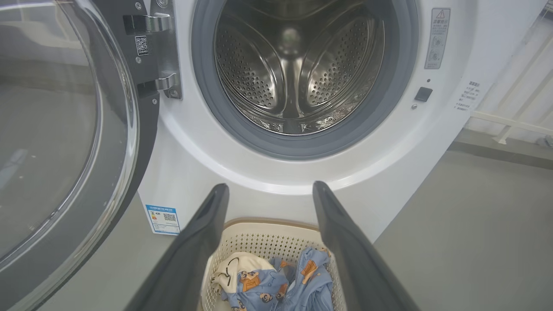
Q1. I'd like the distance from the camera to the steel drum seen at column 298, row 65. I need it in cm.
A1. About 58.3 cm.

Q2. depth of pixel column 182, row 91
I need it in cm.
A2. About 32.4 cm.

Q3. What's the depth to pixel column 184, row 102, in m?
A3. About 0.336 m.

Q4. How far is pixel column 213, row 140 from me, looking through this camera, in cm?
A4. About 37.9 cm.

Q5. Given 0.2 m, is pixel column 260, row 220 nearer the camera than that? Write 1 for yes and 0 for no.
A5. 0

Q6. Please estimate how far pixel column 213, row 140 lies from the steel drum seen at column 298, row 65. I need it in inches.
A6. About 13.5 in.

